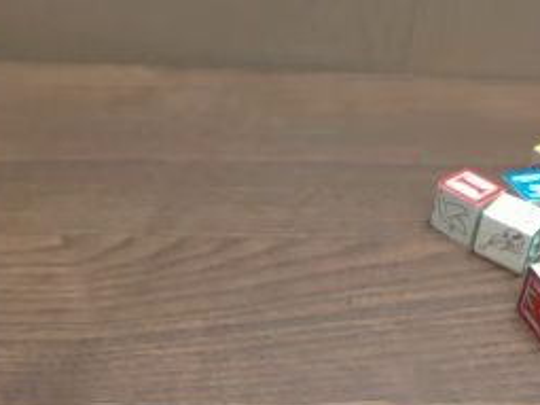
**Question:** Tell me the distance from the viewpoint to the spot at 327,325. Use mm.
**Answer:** 349 millimeters

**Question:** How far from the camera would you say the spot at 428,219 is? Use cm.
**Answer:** 43 centimeters

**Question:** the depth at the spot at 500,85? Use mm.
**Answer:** 608 millimeters

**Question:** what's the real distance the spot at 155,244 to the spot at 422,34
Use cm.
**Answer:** 34 centimeters

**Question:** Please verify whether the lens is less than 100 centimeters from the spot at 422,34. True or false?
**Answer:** True

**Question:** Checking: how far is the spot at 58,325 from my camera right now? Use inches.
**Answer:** 13 inches

